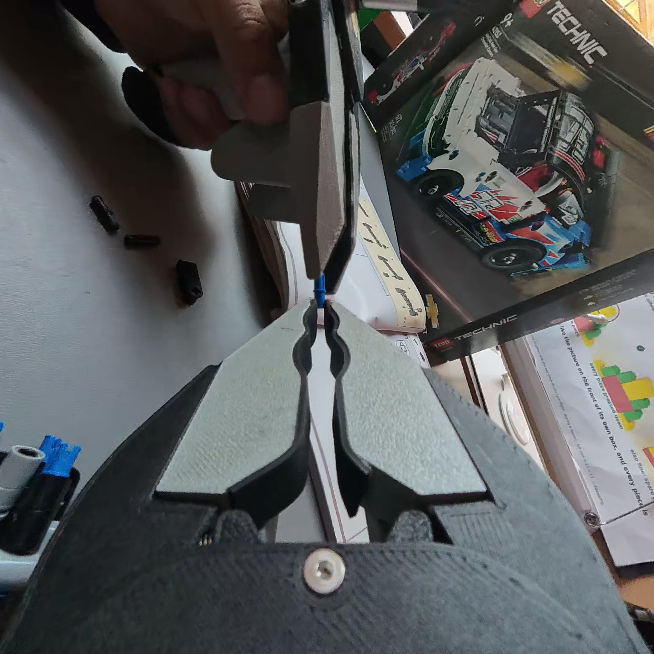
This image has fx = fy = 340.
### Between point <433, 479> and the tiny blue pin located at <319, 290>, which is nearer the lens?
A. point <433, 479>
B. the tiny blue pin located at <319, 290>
A

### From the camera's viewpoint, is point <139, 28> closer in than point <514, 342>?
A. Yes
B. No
A

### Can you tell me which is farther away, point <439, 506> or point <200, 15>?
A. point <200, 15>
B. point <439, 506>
A

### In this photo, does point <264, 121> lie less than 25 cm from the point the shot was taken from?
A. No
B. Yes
B

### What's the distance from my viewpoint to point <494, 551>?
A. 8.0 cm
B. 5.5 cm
B

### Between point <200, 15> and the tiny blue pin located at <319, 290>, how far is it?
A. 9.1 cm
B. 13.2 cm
B

